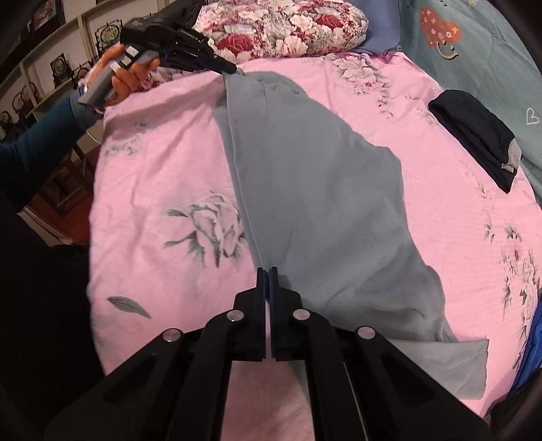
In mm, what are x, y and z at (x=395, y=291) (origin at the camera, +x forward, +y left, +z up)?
(140, -103, -57)

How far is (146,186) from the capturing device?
19.6cm

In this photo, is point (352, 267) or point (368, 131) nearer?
point (352, 267)

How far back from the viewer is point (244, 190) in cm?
18.8

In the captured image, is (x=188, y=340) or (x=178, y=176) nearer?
(x=188, y=340)

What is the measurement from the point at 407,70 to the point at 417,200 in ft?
1.495

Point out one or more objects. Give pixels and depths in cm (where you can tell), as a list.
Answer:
- dark folded garment [474,135]
- rose-patterned pillow [280,26]
- grey pants [314,189]: 18.5 cm
- pink floral bedsheet [162,176]: 20.5 cm
- teal quilt [474,51]

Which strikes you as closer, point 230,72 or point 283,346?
point 283,346

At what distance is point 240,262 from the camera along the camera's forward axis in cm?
16.4

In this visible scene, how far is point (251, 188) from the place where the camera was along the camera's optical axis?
0.189 metres

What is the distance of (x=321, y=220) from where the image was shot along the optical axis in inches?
6.75

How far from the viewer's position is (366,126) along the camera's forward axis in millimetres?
275

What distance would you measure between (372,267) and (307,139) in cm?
14.7

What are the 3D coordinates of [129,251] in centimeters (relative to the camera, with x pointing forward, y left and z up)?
(15.0, 12.0, -2.6)

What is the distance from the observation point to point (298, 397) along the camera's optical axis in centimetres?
11.0

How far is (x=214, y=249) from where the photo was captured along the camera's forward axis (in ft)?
0.549

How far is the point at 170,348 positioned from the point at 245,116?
23.9cm

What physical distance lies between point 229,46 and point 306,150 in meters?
0.381
